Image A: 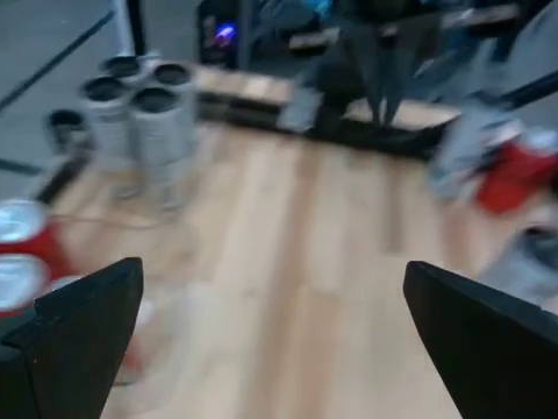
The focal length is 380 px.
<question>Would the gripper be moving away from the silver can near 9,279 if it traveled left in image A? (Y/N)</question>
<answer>N</answer>
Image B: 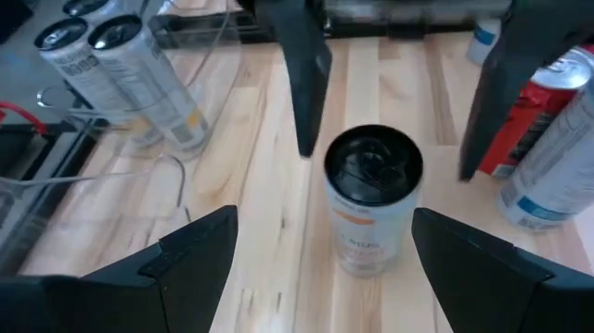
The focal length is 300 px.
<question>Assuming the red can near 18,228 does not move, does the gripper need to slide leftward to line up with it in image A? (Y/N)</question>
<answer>Y</answer>
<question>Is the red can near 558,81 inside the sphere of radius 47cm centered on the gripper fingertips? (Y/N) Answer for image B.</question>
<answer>Y</answer>
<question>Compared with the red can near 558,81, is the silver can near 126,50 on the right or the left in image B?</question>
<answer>left</answer>
